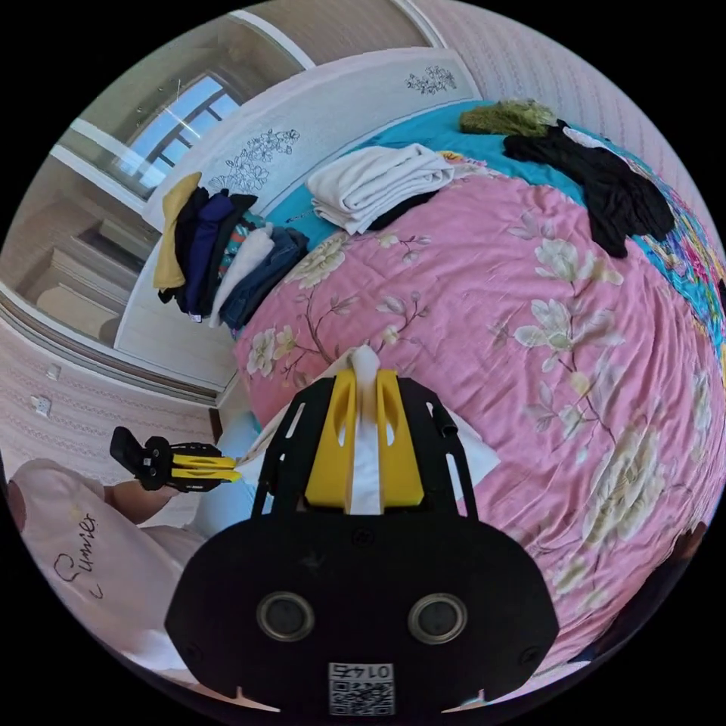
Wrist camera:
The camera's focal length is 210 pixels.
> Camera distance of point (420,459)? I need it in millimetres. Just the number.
70
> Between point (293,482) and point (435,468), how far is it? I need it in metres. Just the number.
0.048
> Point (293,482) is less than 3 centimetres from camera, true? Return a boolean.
false
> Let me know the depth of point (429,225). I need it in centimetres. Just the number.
39.7
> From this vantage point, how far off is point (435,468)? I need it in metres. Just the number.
0.066
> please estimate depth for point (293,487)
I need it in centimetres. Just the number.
6.1
